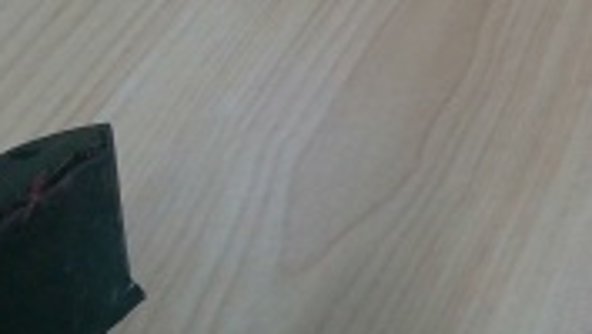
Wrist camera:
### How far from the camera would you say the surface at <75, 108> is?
About 16.3 cm.

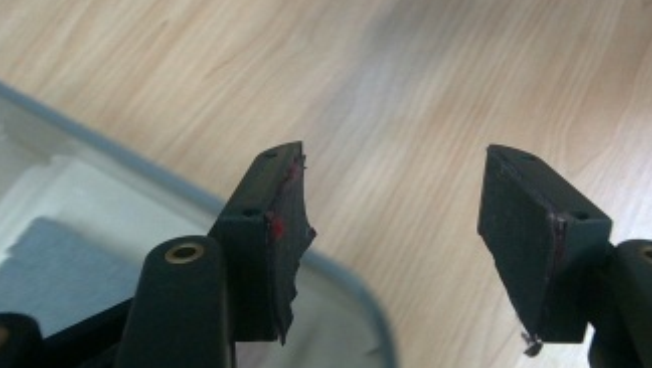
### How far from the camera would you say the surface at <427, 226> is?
About 23.1 cm.

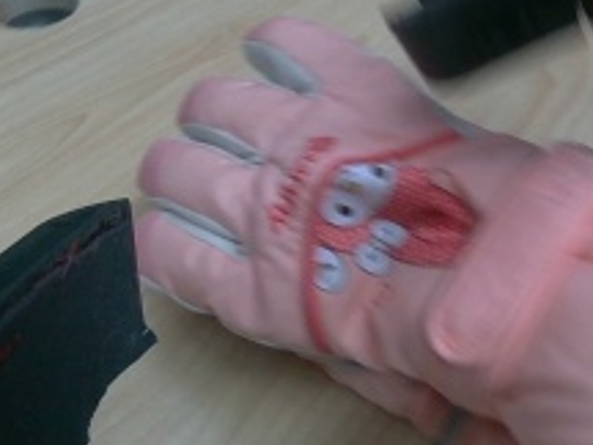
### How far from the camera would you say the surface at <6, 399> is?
About 6.7 cm.

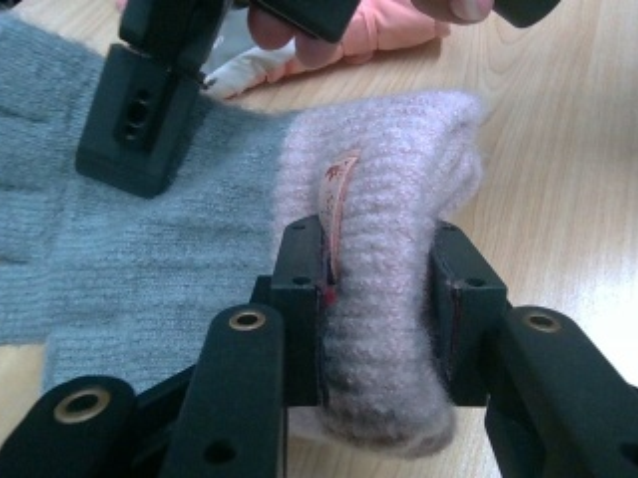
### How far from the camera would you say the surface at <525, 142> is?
About 21.7 cm.

